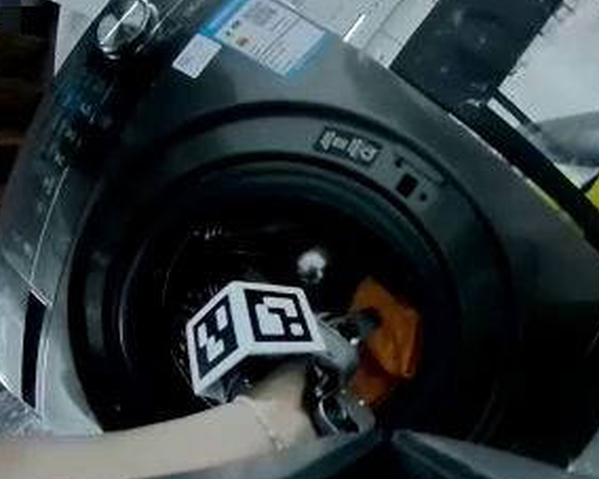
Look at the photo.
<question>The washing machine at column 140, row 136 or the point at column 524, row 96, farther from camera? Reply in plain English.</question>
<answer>Checking the washing machine at column 140, row 136 against the point at column 524, row 96, the farther from the camera turns out to be the point at column 524, row 96.</answer>
